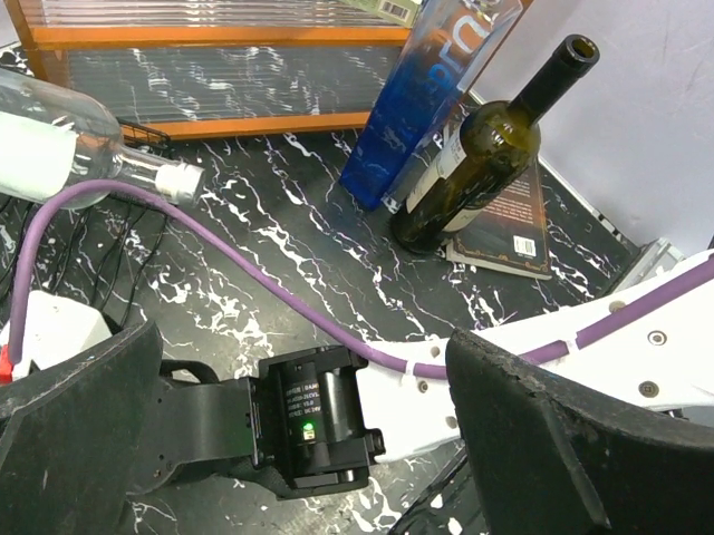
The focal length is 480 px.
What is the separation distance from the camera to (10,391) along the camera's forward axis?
0.272ft

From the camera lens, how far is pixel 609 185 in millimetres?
741

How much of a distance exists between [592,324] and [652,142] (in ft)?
1.845

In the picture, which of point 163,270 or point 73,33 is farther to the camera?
point 163,270

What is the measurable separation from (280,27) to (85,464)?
48.1 centimetres

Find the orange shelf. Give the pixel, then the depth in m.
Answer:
(212, 37), 0.447 m

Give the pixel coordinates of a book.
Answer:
(512, 223)

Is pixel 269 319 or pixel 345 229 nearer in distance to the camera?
pixel 269 319

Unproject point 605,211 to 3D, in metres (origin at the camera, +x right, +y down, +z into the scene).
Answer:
(0.373, -0.085, 0.769)

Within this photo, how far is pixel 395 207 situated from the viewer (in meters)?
0.625

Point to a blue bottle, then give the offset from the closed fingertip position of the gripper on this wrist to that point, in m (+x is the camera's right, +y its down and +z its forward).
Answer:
(412, 100), offset (0.069, -0.177, 0.317)

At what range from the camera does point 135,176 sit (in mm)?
360

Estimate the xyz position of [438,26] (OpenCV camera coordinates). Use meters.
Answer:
(0.066, -0.196, 0.401)

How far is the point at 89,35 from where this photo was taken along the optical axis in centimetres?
40.6

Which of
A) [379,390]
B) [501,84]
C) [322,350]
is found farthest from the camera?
[501,84]

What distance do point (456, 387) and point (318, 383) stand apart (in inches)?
5.89

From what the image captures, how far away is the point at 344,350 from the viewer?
276mm

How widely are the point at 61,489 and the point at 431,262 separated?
548 millimetres

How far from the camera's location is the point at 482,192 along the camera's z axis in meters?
0.481

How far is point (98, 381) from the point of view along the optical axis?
9.9 cm

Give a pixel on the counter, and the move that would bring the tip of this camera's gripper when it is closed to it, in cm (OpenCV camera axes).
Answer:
(311, 213), offset (-3.8, -8.5, 43.7)
